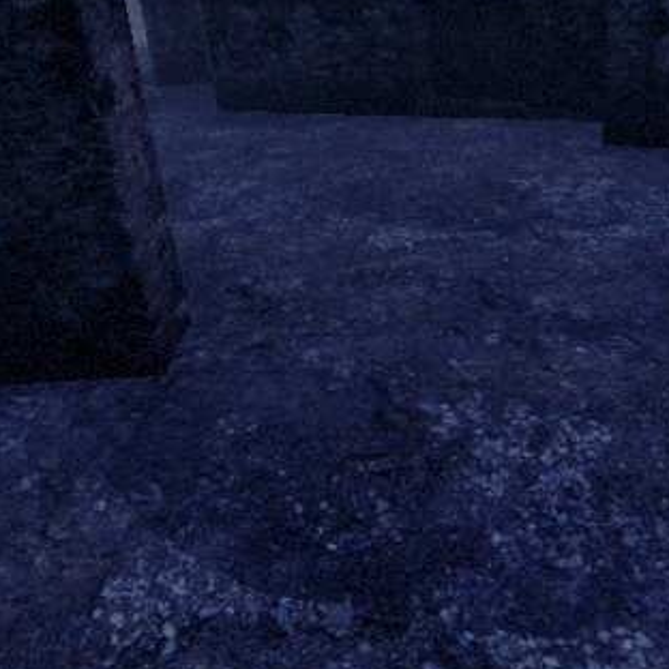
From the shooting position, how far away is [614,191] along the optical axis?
555 centimetres

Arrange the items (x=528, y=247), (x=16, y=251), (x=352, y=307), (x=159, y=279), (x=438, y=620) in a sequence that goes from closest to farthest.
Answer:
(x=438, y=620) → (x=16, y=251) → (x=159, y=279) → (x=352, y=307) → (x=528, y=247)

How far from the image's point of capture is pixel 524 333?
390 centimetres

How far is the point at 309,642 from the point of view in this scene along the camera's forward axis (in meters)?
2.43

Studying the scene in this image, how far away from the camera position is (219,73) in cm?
1003

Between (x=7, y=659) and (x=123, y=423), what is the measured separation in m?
1.29

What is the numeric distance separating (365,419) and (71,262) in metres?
1.76

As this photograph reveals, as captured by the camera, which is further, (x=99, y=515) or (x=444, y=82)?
(x=444, y=82)

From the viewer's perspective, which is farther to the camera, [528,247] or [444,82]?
[444,82]

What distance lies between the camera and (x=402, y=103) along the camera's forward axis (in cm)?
855

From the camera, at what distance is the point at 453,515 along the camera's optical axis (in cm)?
283

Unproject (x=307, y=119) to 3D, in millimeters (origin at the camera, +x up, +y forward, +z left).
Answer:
(3019, 9180, 386)

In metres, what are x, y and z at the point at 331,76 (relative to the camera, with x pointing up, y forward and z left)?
(3.53, 8.92, 0.06)

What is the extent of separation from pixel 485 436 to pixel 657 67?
4.54 metres

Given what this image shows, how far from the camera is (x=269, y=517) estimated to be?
2.93 m

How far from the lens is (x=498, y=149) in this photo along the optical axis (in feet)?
22.7

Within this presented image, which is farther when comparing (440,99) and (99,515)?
(440,99)

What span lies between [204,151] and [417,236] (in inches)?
163

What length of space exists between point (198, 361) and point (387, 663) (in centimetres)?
215

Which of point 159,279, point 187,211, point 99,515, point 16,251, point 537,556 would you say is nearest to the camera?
point 537,556

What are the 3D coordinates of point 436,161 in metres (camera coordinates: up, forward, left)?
(1.77, 6.80, -1.01)

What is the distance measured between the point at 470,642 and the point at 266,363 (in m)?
1.95

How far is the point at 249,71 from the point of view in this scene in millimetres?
9664
